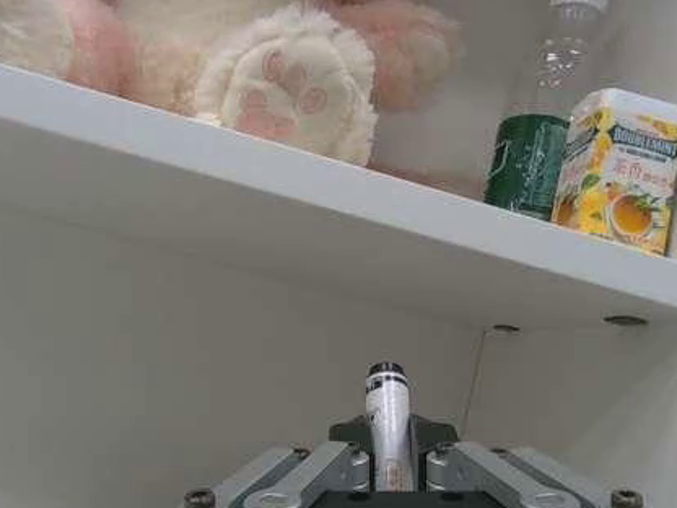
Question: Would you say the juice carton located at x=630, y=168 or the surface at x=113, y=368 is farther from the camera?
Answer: Looks like the surface at x=113, y=368.

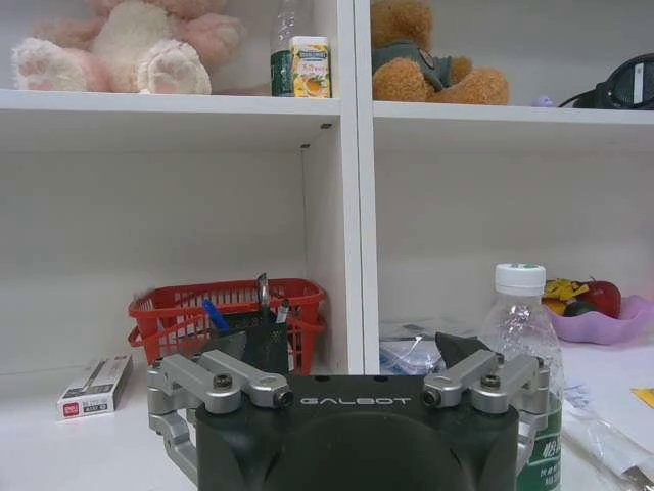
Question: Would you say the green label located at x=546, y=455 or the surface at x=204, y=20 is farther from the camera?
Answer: Looks like the surface at x=204, y=20.

